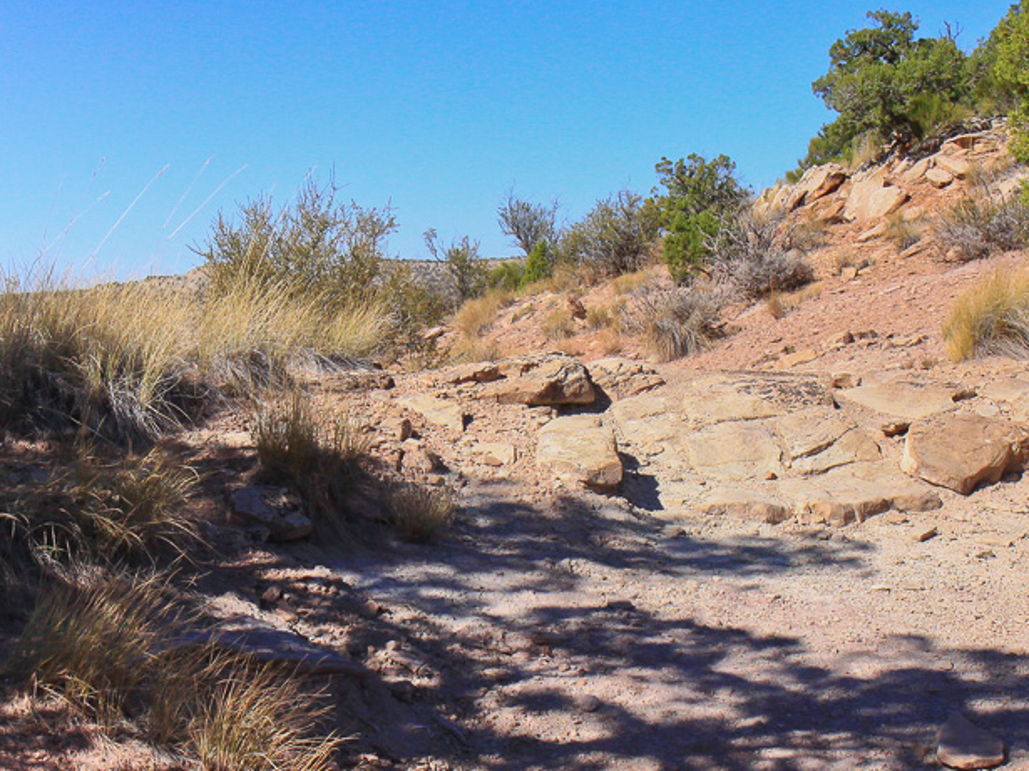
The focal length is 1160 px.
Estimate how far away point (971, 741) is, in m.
4.961
